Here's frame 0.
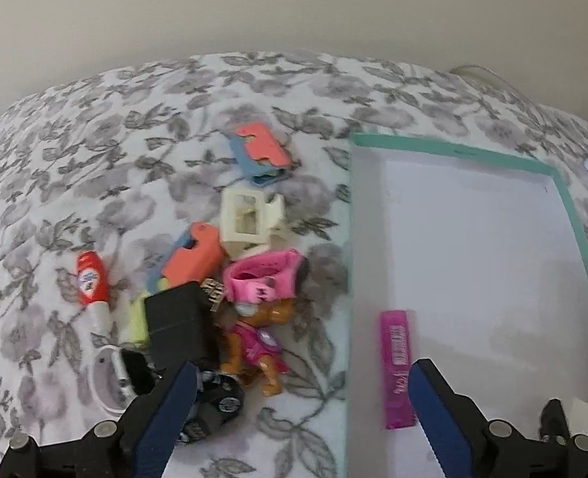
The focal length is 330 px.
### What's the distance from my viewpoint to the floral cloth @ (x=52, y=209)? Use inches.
Depth: 11.8 inches.

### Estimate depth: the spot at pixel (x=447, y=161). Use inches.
Close to 11.3 inches.

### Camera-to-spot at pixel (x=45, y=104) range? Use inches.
It's roughly 18.8 inches from the lens.

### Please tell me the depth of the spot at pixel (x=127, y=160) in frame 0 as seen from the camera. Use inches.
It's 13.0 inches away.

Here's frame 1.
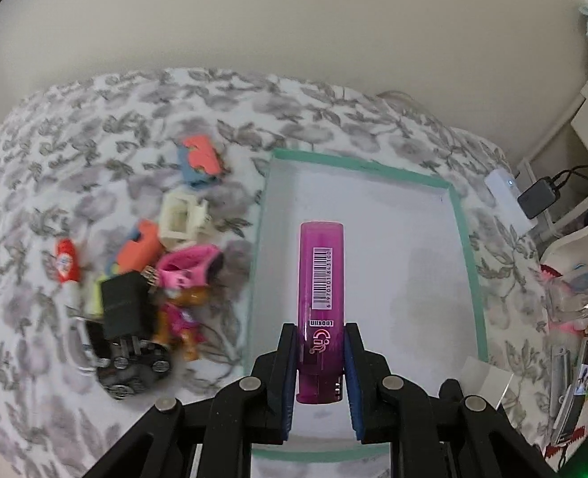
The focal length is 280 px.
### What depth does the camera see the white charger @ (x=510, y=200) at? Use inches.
Somewhere near 13.0 inches.

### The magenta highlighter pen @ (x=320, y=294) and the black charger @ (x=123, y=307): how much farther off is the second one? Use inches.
Something like 2.6 inches.

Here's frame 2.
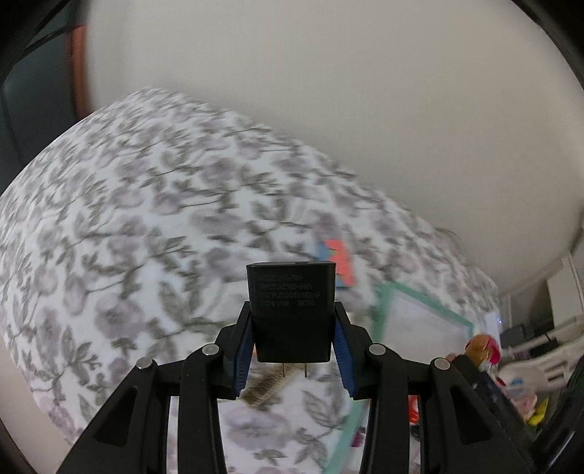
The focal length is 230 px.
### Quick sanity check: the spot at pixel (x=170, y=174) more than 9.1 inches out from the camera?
yes

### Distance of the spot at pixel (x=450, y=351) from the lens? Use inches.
Looks like 11.7 inches.

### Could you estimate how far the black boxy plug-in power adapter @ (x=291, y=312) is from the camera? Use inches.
The depth is 4.0 inches.

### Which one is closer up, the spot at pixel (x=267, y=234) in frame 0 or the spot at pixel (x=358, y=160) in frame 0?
Pretty sure it's the spot at pixel (x=267, y=234) in frame 0.

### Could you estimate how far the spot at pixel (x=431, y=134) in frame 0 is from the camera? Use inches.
I'd say 12.6 inches.

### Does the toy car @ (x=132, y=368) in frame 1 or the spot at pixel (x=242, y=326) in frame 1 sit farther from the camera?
Farther: the spot at pixel (x=242, y=326) in frame 1

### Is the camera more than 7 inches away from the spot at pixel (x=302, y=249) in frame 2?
yes

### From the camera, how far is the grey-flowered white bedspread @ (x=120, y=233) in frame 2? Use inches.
9.7 inches from the camera.

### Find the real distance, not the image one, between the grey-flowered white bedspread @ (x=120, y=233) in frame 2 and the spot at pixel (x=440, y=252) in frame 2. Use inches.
That's roughly 23.1 inches.

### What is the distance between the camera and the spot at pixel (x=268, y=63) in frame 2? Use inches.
Around 14.4 inches.

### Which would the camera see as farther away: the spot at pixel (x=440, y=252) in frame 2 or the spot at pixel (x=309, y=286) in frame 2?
I think the spot at pixel (x=440, y=252) in frame 2.

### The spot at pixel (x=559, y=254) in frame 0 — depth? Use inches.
9.2 inches, roughly.

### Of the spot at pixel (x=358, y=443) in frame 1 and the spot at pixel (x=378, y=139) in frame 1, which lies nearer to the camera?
The spot at pixel (x=358, y=443) in frame 1 is closer to the camera.

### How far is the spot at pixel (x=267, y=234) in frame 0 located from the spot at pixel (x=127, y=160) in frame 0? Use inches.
Just about 8.3 inches.

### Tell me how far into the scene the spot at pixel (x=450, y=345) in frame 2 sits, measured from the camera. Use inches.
Depth: 11.9 inches.

